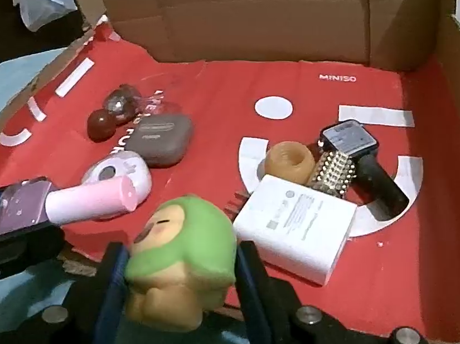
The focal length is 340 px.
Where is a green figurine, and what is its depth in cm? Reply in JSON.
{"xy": [179, 271], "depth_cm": 9.9}
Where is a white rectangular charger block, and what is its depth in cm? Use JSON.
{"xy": [304, 226], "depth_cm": 16.5}
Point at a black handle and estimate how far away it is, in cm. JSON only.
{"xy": [372, 176], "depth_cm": 18.4}
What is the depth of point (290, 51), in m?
0.313
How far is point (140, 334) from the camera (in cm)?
17.3
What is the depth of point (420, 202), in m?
0.177
